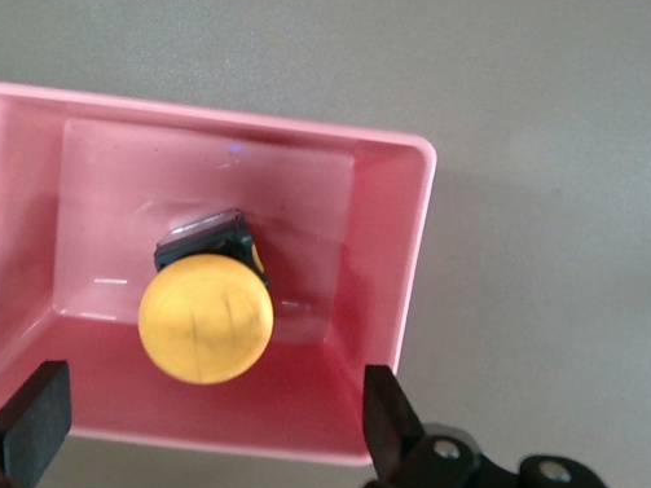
If the pink bin at 71,180 were nudged toward the picture's centre line, which way would it travel, left or right?
a) right
b) left
Answer: a) right
If you stood in front of the camera looking at it, would the yellow button at 206,312 be on your right?
a) no
b) yes
Answer: b) yes
